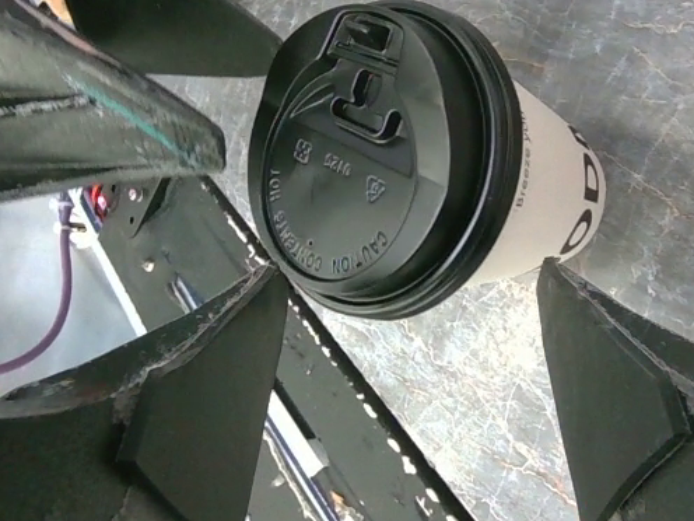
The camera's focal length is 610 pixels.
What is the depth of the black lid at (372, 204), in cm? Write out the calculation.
Physical span ≈ 8.3 cm
Edges: (346, 311), (422, 6)
Apparent span = √((422 − 346)² + (311 − 6)²) = 314 px
Depth = focal length × physical span ÷ apparent span = 610 × 8.3 ÷ 314 = 16.1 cm
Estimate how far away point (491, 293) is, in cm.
26.8
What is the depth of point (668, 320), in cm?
22.2
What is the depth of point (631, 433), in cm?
8.6
